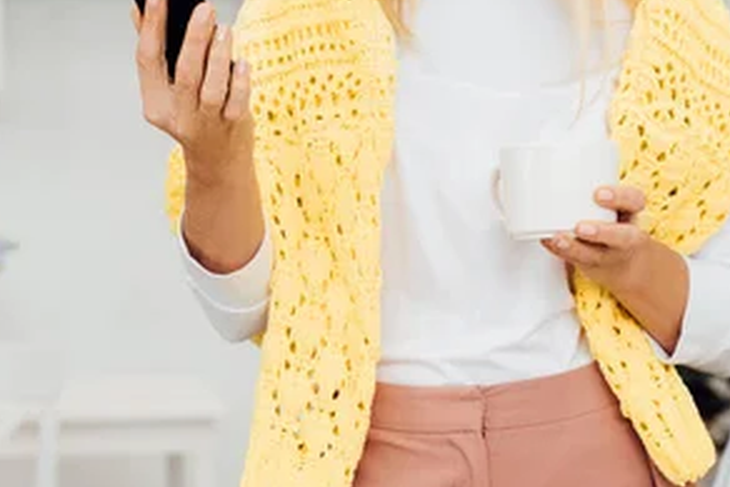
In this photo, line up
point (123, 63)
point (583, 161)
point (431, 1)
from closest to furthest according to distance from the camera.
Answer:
point (583, 161) < point (431, 1) < point (123, 63)

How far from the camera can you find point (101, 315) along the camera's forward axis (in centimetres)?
386

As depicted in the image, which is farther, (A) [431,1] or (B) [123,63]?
(B) [123,63]

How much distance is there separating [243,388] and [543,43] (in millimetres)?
2424

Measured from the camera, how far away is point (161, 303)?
12.7 ft

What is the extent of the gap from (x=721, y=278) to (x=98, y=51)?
2495 mm

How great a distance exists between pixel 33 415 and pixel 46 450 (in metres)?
0.06

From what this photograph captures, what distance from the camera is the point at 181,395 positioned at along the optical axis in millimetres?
3443

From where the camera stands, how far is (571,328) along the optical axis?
1528 millimetres

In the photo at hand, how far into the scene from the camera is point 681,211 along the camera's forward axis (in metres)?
1.56

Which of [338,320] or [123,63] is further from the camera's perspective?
[123,63]

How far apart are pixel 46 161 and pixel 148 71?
2.62 metres

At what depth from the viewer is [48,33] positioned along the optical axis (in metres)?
3.83

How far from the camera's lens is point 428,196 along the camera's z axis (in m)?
1.53

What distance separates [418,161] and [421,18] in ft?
0.46

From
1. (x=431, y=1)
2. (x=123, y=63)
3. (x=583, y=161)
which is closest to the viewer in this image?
(x=583, y=161)

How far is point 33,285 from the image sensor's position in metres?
3.84

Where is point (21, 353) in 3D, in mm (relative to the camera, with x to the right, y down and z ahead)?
(-581, 186, 2971)

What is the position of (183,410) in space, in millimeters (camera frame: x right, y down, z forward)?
(-339, 313, 3284)

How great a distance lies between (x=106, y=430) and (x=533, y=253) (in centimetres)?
190

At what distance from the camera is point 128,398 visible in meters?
3.42

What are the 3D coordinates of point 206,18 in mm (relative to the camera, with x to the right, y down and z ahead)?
(-108, -153, 1211)
